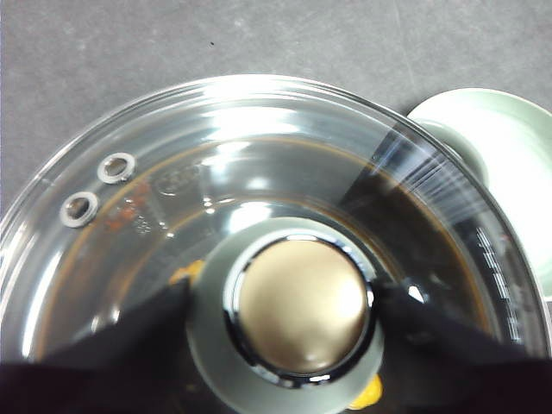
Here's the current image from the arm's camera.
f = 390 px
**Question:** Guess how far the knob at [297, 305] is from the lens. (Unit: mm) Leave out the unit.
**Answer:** 114

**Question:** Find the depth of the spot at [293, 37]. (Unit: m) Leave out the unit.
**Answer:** 0.412

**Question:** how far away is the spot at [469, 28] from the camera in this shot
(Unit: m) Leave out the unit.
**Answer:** 0.439

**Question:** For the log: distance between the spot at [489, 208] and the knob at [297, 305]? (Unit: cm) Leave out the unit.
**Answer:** 12.7

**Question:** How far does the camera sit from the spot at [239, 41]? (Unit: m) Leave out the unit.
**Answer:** 0.403

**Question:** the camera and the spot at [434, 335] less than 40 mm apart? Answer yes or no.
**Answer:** no

